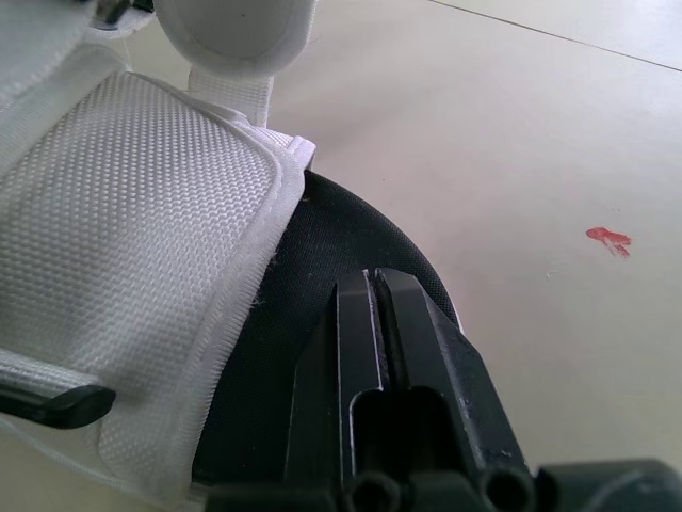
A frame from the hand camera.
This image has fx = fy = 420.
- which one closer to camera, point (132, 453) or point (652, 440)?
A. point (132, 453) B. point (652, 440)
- A.
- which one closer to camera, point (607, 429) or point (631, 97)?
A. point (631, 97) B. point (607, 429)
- B.
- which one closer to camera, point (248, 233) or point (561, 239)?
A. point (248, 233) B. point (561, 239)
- A.
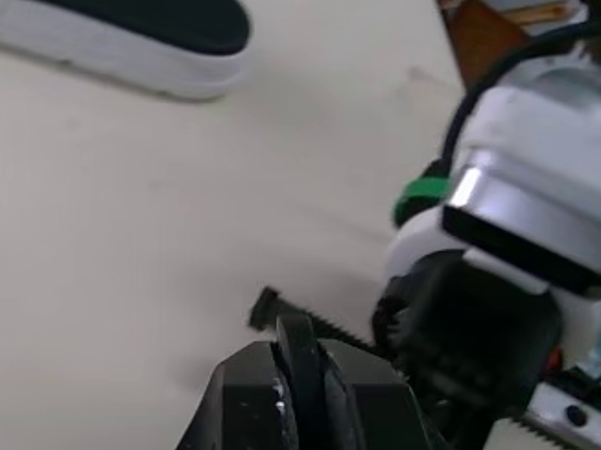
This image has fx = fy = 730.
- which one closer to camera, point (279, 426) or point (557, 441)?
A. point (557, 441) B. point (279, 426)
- B.
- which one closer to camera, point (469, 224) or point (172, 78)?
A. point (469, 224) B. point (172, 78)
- A.
